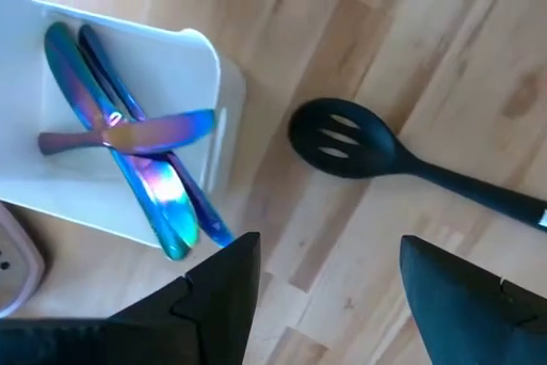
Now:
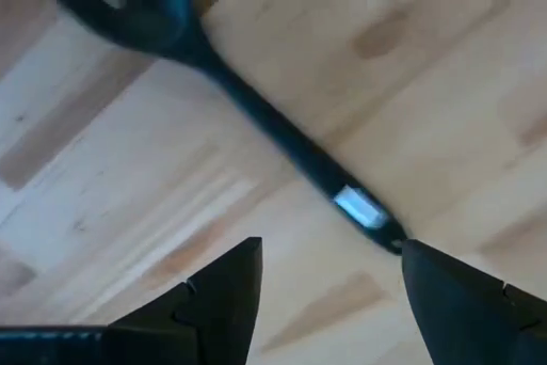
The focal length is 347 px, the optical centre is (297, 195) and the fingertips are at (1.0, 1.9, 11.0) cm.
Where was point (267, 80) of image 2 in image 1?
[452, 159]
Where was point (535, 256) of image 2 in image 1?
out of view
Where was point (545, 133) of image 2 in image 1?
out of view
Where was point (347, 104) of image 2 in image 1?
[515, 152]
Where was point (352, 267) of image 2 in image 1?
out of view
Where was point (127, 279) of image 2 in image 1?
[389, 337]
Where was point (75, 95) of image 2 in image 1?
[330, 218]
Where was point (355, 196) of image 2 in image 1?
out of view
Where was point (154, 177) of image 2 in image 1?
[390, 251]
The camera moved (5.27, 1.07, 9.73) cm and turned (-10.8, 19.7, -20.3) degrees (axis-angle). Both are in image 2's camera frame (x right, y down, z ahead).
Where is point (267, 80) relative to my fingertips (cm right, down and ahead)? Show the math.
Same point in image 1: (452, 159)
Lens distortion: small
Without the rotation = (452, 159) rotated by (10.8, -19.7, 20.3) degrees = (341, 131)
Parallax in x = 341 - 267 = 74 px
Pixels from centre = 341 - 297 = 44 px
Depth = (focal length · move right - pixels from centre · move ahead) / parallax = (347 · 5.27 - 44 · 9.73) / 74 = (1828.69 - 428.12) / 74 = 1400.57 / 74 = 18.9 cm
Right of the camera = (x - centre x) · depth / focal length = (267 - 297) · 18.9 / 347 = -1.6 cm
Down from the camera = (y - centre y) · depth / focal length = (80 - 195) · 18.9 / 347 = -6.3 cm
From the fingertips = (right, down, depth) - fingertips = (-1.6, -6.3, 18.9) - (1.0, 1.9, 11.0) = (-2.6, -8.2, 7.9) cm
Between the fingers? no
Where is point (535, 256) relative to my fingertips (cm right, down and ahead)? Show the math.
Same point in image 1: out of view, so can't triangulate
Depth ≈ 24.5 cm
Right of the camera ≈ 17.1 cm
Down from the camera ≈ 4.4 cm
From the fingertips = (right, down, depth) - fingertips = (17.1, 4.4, 24.5) - (1.0, 1.9, 11.0) = (16.1, 2.5, 13.5) cm
Between the fingers? no
